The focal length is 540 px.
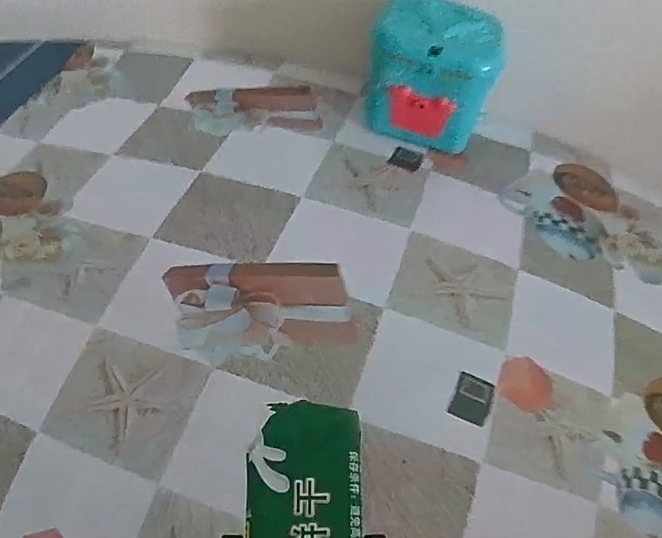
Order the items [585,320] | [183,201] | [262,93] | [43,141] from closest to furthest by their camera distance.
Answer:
[585,320] → [183,201] → [43,141] → [262,93]

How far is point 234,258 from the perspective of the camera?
0.935 feet

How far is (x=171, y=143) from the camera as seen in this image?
0.345 m

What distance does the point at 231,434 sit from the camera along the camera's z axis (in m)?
0.224

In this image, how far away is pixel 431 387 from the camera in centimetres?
24.8

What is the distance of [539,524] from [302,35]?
1.231ft

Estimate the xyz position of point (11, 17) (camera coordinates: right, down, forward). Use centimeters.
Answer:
(-30.6, -28.1, 43.6)

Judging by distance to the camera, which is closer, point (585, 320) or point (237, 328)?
point (237, 328)

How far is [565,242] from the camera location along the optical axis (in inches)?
12.76

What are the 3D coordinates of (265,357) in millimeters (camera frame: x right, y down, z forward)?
(-31, 42, 249)

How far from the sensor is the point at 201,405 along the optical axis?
23.1 centimetres

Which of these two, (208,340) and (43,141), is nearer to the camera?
(208,340)

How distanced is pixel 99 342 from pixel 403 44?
236 mm

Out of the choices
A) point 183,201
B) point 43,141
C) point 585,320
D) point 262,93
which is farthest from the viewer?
point 262,93

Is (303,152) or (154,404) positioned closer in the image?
(154,404)

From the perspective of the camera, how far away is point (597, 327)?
0.933 ft

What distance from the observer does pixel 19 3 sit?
42.3 centimetres

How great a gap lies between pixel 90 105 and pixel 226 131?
0.117 meters

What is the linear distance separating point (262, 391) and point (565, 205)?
24.6cm

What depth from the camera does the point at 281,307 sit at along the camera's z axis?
26.8 centimetres

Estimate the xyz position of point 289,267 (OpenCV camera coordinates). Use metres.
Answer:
(-0.022, -0.001, 0.285)

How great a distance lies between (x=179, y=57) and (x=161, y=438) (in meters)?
0.324

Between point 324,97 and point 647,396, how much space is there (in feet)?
0.966
